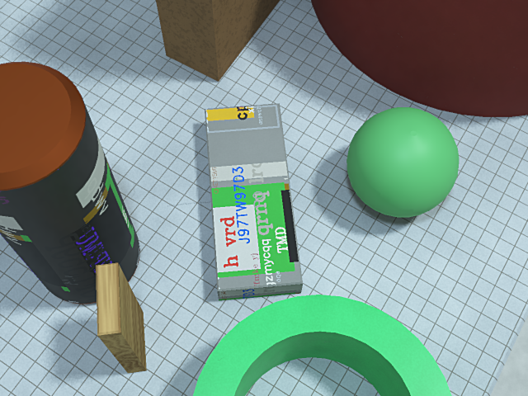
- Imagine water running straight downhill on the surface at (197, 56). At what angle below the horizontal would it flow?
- approx. 90 degrees
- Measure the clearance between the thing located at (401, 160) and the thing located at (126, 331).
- approx. 12 centimeters
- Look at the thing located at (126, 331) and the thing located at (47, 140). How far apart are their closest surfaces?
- approx. 1 centimeter
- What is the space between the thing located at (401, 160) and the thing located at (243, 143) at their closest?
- approx. 3 centimeters
